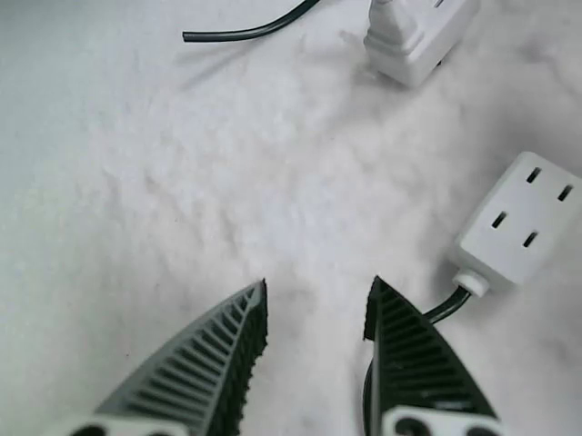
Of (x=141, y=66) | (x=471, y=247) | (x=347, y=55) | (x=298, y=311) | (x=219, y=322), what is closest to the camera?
(x=219, y=322)

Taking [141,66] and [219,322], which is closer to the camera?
[219,322]

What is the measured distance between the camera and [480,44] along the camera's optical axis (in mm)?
190

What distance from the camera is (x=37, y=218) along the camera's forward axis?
0.219m

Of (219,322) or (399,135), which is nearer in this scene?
(219,322)

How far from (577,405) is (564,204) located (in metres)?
0.069

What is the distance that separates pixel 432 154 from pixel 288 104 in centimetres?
7.4

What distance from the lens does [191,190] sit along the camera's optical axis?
7.96 inches

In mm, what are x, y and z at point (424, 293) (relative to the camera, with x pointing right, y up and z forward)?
(52, -30, 163)

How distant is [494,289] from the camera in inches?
5.87

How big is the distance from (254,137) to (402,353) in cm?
13.9

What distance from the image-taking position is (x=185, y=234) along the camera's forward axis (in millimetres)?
195

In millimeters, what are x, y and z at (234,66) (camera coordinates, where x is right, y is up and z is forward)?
(-31, 81, 219)

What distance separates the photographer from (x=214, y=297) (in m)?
0.182

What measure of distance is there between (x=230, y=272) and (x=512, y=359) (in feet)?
0.380

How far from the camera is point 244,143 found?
20.3 centimetres

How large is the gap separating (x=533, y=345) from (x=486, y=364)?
0.018 meters

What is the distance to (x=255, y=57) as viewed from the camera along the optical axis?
8.58 inches

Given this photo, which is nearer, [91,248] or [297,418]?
[297,418]

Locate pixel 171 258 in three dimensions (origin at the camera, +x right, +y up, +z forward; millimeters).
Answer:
(-57, -19, 193)

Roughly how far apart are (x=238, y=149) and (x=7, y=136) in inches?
5.81

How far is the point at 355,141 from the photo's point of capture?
190 mm

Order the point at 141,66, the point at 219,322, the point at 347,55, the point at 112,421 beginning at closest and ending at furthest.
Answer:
the point at 112,421, the point at 219,322, the point at 347,55, the point at 141,66
